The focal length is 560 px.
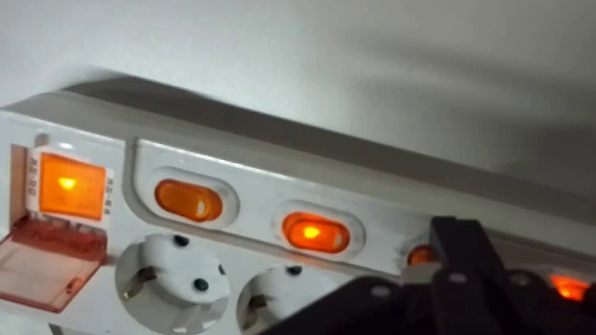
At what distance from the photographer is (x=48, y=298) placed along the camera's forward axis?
0.176 metres

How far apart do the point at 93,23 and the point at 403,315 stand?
15.5 cm

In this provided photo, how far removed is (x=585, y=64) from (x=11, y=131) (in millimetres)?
188

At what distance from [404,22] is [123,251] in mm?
122

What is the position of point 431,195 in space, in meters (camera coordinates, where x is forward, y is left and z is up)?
(0.186, -0.046, -0.010)

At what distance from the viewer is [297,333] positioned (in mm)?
104

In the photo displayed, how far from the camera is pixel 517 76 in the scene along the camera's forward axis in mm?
187

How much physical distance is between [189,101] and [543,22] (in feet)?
0.417

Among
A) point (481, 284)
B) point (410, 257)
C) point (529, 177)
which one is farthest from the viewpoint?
point (529, 177)

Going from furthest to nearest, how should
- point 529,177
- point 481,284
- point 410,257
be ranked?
point 529,177 → point 410,257 → point 481,284

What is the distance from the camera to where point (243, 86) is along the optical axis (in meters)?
0.206

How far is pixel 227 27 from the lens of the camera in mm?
201

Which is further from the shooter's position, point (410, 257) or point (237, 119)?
point (237, 119)

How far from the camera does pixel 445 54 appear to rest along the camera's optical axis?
0.621 ft

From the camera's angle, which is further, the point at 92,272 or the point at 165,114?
the point at 165,114

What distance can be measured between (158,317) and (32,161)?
0.068 metres

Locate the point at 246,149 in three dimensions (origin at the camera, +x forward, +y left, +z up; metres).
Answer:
(0.193, 0.017, 0.006)

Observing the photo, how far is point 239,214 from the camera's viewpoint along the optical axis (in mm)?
184

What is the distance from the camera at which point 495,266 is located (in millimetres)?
132

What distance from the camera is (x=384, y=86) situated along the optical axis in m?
0.197

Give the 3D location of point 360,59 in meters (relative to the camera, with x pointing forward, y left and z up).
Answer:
(0.195, -0.022, 0.038)

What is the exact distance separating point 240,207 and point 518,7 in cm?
11.3
